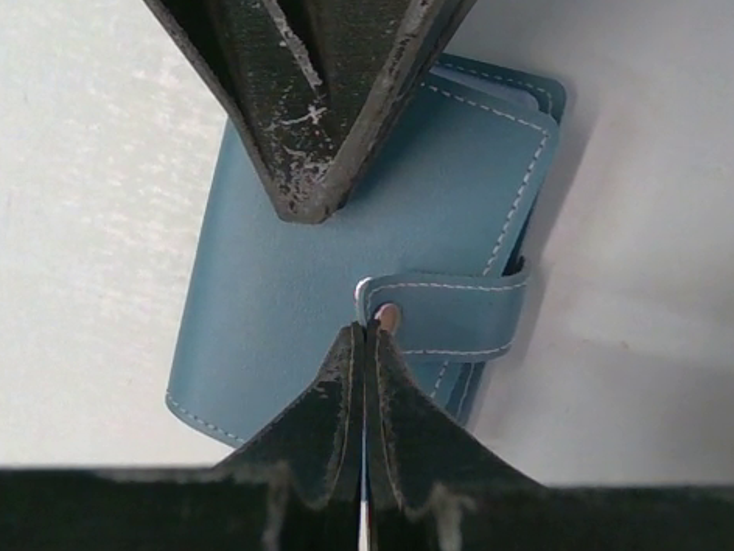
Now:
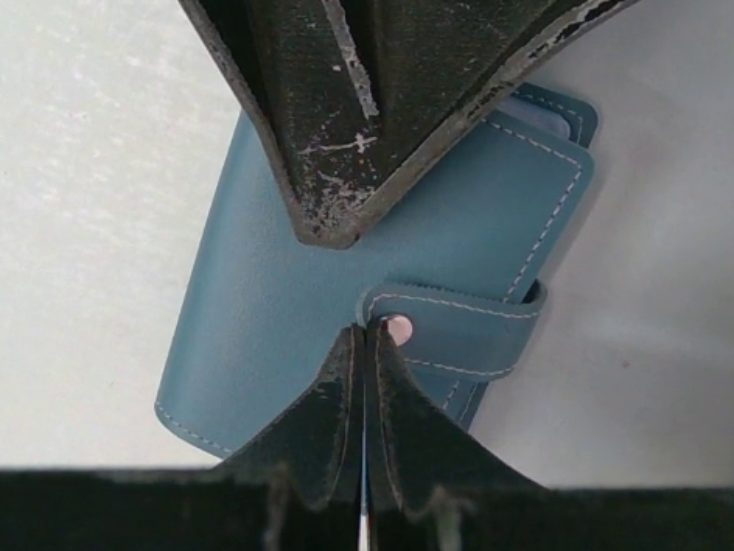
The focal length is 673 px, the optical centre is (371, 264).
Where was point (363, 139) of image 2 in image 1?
[315, 110]
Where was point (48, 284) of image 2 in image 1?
[71, 285]
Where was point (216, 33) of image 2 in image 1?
[177, 14]
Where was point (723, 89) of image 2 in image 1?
[691, 59]
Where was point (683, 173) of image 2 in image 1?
[661, 145]
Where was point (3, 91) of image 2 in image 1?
[30, 109]
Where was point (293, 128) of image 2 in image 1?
[256, 106]
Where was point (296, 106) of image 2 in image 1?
[256, 80]
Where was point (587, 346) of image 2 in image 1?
[582, 327]
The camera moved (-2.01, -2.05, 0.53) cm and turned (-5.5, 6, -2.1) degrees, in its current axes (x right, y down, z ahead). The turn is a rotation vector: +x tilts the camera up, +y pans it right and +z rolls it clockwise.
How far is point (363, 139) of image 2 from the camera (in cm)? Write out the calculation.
Match in image 1: (315, 110)
Lens distortion: small
Corrected for the turn = (315, 110) rotated by (5.5, -6, 2.1) degrees = (248, 34)
Parallax in x = 248 - 363 = -115 px
Pixels from centre = 248 - 371 = -123 px
Depth = (focal length × move right - pixels from centre × move ahead) / parallax = (673 × (-2.01) - (-123) × 0.53) / (-115) = (-1352.73 - (-65.19)) / (-115) = -1287.54 / (-115) = 11.2 cm
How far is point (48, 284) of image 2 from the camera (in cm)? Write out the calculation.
Match in image 1: (71, 285)
Lens distortion: small
Corrected for the turn = (71, 285) rotated by (5.5, -6, 2.1) degrees = (-18, 207)
Parallax in y = 207 - 284 = -77 px
Pixels from centre = 207 - 264 = -57 px
Depth = (focal length × move down - pixels from centre × move ahead) / parallax = (673 × (-2.05) - (-57) × 0.53) / (-77) = (-1379.65 - (-30.21)) / (-77) = -1349.44 / (-77) = 17.5 cm
